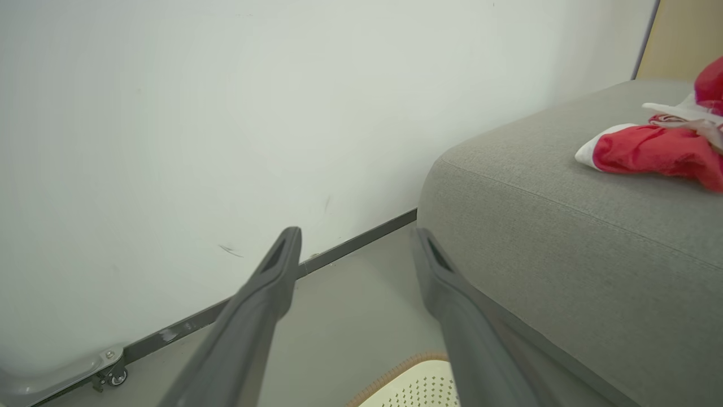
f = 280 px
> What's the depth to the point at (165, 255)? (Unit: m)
0.596
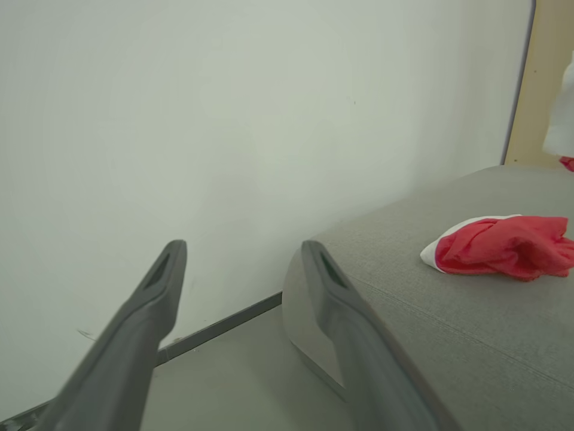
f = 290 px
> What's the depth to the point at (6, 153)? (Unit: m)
0.457
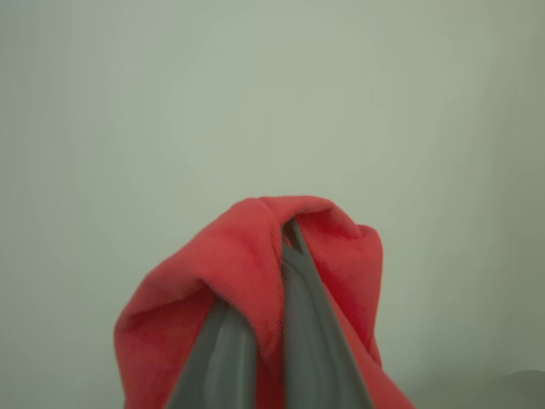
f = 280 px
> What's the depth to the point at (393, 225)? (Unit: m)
0.788
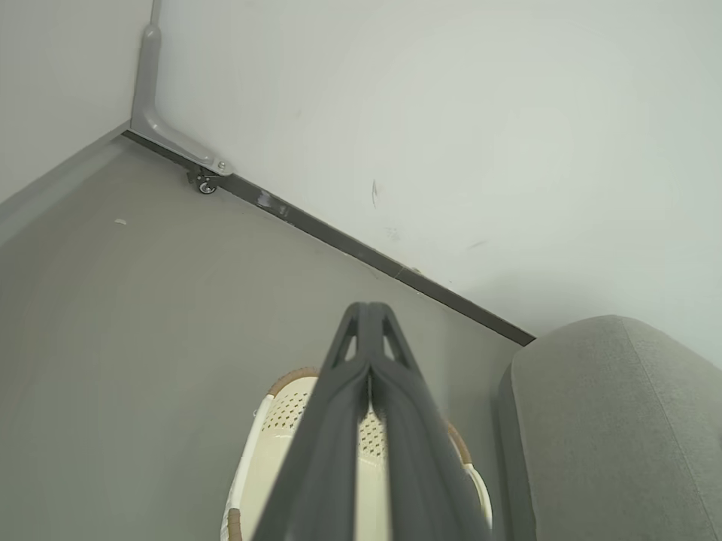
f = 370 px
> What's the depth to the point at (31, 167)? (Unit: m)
0.549
